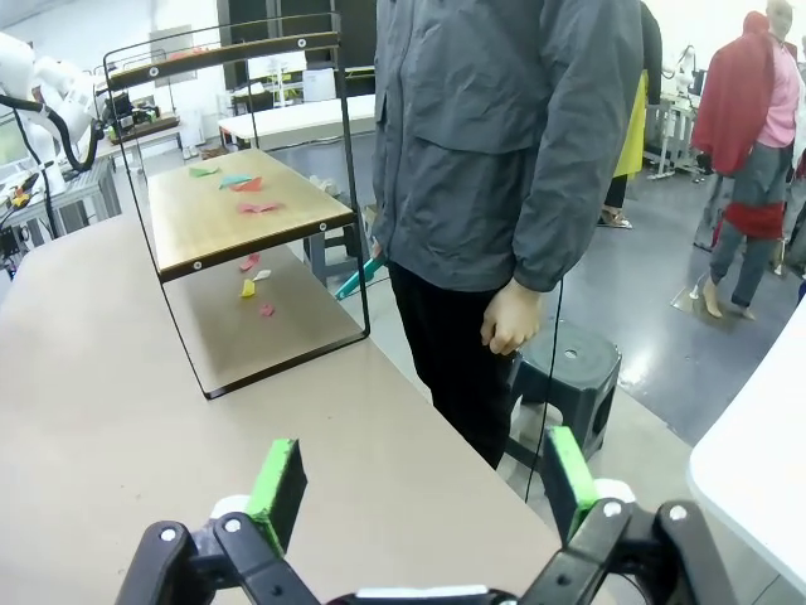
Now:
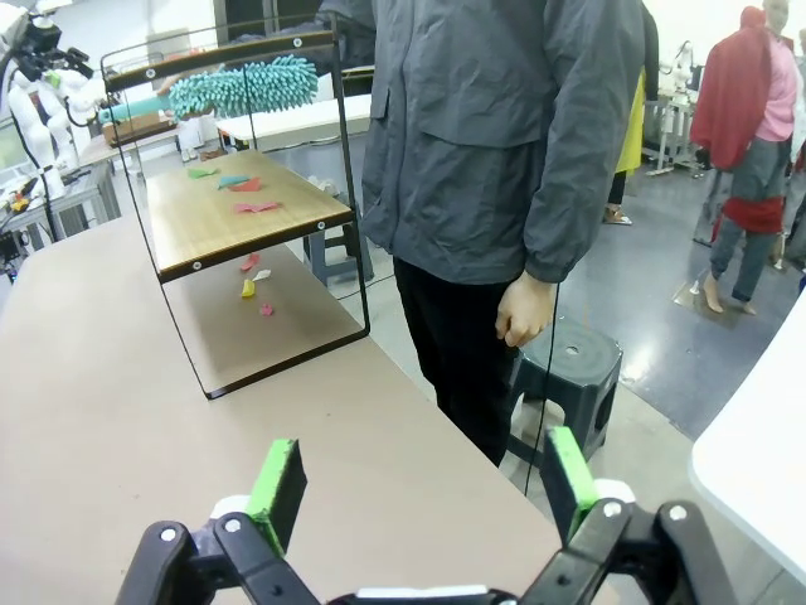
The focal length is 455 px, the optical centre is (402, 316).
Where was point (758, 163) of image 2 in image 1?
[760, 168]
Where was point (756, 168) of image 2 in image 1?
[757, 173]
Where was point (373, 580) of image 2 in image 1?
[372, 580]
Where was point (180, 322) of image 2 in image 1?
[180, 321]
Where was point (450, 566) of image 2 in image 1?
[448, 569]
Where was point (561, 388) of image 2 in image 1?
[559, 391]
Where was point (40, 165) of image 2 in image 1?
[41, 161]
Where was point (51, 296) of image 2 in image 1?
[50, 293]
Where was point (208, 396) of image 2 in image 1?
[207, 396]
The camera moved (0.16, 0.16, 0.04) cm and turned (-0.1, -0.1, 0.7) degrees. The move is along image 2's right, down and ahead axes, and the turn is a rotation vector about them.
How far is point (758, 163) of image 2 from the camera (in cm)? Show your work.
In image 1: (760, 168)
Lens distortion: too large to triangulate
Depth ≈ 142.3 cm
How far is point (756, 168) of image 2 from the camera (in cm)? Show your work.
In image 1: (757, 173)
Lens distortion: too large to triangulate
Depth ≈ 144.1 cm
